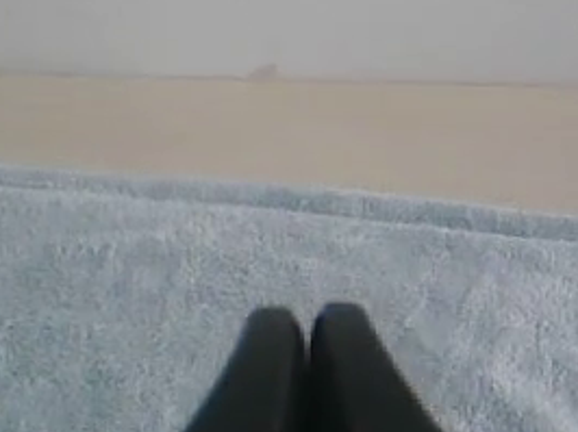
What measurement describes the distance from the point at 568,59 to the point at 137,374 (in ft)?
1.210

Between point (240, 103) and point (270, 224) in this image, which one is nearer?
point (270, 224)

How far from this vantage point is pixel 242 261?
0.504 meters

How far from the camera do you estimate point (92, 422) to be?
417 millimetres

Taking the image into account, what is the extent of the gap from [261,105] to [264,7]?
0.271 feet

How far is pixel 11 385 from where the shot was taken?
0.439m

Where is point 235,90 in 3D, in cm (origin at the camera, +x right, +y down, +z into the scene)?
(-3.4, -8.1, 68.1)

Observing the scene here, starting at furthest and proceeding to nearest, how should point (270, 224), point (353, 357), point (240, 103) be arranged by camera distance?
point (240, 103), point (270, 224), point (353, 357)

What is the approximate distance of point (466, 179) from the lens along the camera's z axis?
1.846 ft

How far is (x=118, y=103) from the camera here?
67.6cm

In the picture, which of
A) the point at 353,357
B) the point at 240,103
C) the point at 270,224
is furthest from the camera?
the point at 240,103

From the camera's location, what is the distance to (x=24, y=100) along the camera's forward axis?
0.689 m

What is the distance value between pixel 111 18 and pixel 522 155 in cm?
31.1

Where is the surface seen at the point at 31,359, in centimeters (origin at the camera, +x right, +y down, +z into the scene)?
(-10.5, 5.8, 45.1)

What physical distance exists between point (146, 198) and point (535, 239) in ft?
0.655

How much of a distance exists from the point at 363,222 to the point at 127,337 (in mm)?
133

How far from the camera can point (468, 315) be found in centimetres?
44.9

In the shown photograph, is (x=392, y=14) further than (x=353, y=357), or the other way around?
(x=392, y=14)

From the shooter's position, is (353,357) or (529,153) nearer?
(353,357)

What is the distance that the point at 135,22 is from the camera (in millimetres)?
731

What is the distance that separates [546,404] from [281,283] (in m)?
0.131

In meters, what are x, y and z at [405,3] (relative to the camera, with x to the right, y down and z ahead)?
(0.075, -0.136, 0.676)

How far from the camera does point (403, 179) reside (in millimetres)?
567
